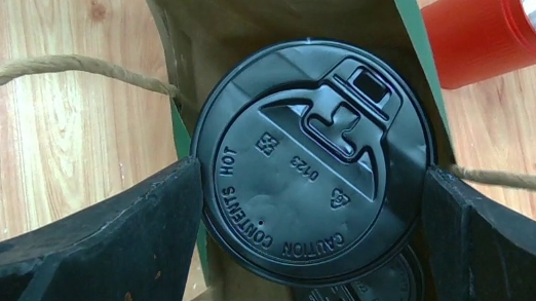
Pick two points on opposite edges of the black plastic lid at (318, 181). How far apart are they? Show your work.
True size ≈ 8.1 cm
Opposite edges: (294, 42), (337, 283)
Size in pixels = √((337 − 294)² + (283 − 42)²) = 245 px
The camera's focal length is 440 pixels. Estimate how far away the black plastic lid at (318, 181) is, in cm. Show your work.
Depth = focal length × true size ÷ size in pixels = 440 × 8.1 ÷ 245 = 14.5 cm
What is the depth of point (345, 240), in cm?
14.4
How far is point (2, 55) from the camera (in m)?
0.325
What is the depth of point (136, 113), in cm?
36.2
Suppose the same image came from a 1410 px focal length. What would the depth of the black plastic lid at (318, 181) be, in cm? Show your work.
Depth = focal length × true size ÷ size in pixels = 1410 × 8.1 ÷ 245 = 46.6 cm
